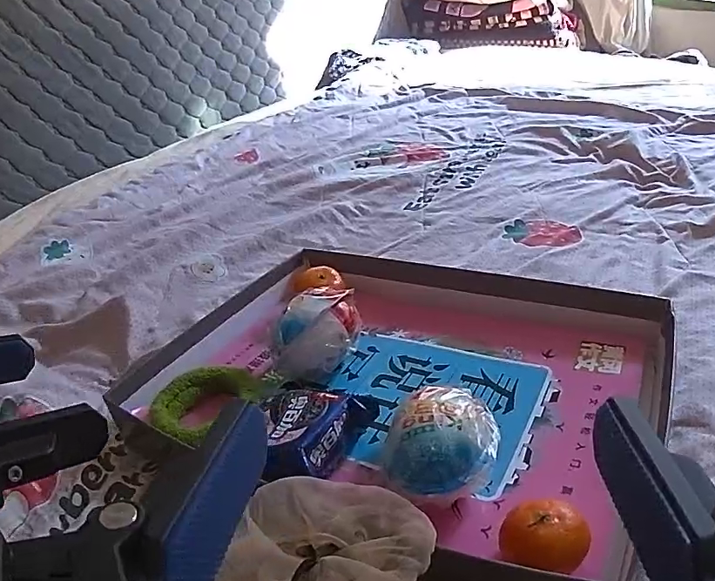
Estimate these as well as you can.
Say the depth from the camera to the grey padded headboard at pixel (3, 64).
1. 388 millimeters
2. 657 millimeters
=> 2. 657 millimeters
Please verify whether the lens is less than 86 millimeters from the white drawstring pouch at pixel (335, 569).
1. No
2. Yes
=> 1. No
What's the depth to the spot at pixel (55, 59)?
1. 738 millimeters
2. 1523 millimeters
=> 1. 738 millimeters
